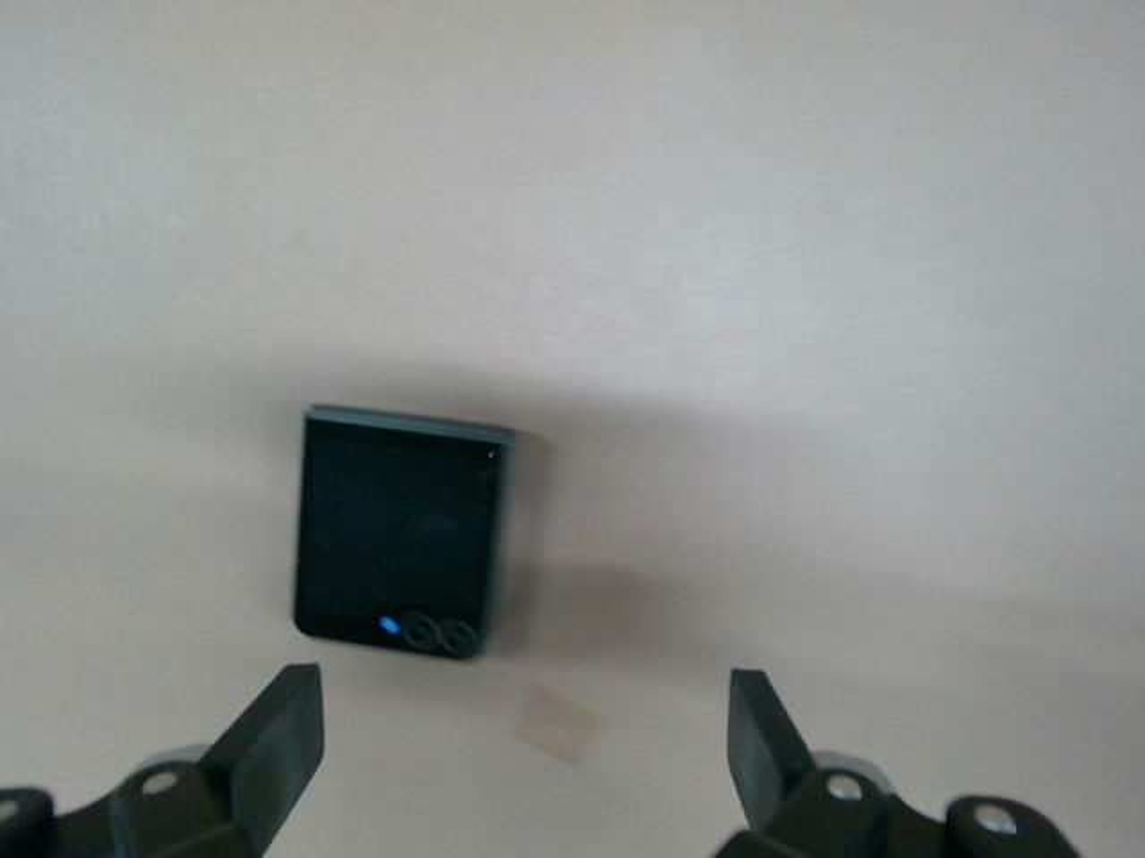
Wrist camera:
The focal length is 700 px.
[request] What's the grasp width for the black phone seen at (x=405, y=535)? No need to be exact. Reply in plain English.
[reply] Maybe 7 cm.
[request] Camera-to-black phone seen at (x=405, y=535) range? No need to be exact. Reply in plain English.
[reply] It's about 24 cm away.
